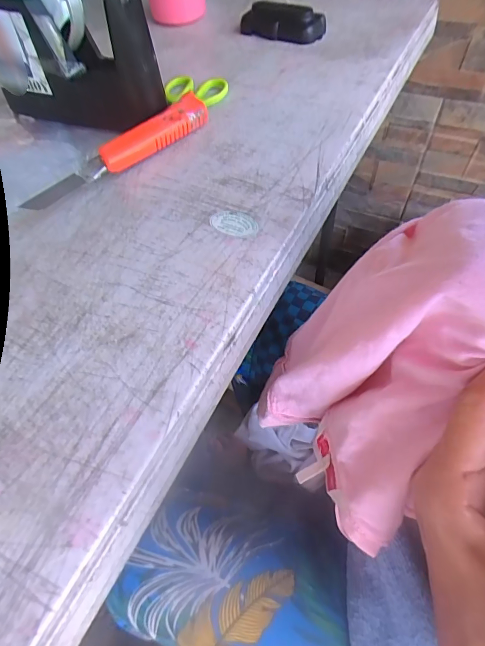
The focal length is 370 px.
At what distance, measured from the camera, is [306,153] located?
0.335 metres

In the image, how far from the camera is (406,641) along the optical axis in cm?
23.8

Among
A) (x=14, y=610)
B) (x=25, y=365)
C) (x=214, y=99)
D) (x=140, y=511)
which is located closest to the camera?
(x=14, y=610)

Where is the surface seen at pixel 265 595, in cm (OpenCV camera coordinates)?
(1.7, 19.4, 26.2)

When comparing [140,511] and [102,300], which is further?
[102,300]

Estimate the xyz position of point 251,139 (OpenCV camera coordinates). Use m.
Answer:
(0.009, -0.173, 0.349)

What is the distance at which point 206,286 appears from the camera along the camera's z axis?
26.0cm

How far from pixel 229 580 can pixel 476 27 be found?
2.687ft

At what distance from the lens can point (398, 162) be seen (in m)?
0.822

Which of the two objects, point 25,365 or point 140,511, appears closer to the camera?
point 140,511

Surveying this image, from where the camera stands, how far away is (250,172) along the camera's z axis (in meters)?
0.323

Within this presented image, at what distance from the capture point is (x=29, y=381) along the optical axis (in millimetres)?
224

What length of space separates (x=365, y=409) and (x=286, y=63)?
0.423 metres

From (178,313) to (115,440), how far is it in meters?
0.088

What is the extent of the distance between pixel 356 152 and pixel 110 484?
1.190 ft

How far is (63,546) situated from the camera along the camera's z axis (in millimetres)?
178

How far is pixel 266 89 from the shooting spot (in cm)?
40.0

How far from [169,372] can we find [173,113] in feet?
0.842

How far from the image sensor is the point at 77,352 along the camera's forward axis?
0.233m

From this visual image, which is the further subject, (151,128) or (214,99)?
(214,99)

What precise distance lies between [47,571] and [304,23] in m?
0.573

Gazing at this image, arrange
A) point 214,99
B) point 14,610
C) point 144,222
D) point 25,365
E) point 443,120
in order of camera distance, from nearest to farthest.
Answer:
point 14,610, point 25,365, point 144,222, point 214,99, point 443,120

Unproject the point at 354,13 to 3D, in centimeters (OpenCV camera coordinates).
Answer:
(15.2, -42.1, 50.3)
